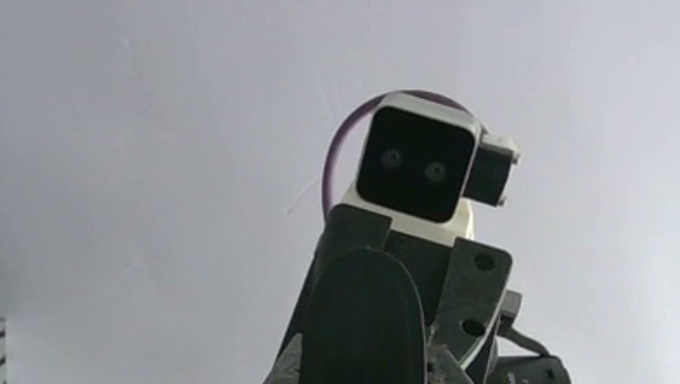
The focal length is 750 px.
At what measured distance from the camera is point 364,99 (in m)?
0.854

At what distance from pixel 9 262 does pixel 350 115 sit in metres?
0.398

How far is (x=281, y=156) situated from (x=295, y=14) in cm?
15.4

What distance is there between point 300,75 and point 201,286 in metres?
0.259

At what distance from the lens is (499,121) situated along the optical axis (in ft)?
2.881

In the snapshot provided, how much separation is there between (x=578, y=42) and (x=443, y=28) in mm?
166

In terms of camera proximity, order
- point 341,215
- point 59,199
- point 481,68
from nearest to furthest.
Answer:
1. point 341,215
2. point 59,199
3. point 481,68

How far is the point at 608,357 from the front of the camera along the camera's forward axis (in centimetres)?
92.3

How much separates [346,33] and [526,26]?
0.211 m

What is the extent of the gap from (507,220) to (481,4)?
252 mm

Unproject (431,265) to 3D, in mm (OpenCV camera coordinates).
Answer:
(34, 27, 271)

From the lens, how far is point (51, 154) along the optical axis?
0.810 m

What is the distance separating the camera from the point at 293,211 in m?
0.852

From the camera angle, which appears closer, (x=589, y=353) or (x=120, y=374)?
(x=120, y=374)

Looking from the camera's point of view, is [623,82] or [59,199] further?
[623,82]

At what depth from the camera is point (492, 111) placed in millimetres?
875

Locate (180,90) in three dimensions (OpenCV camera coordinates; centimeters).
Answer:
(-16.9, -10.6, 82.5)

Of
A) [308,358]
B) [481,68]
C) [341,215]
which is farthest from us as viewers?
[481,68]

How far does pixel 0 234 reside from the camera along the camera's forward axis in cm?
80.6

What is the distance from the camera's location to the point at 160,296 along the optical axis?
0.838 metres

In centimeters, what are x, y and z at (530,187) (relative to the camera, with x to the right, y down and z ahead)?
(22.9, -0.5, 89.0)

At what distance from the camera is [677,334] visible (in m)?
0.935
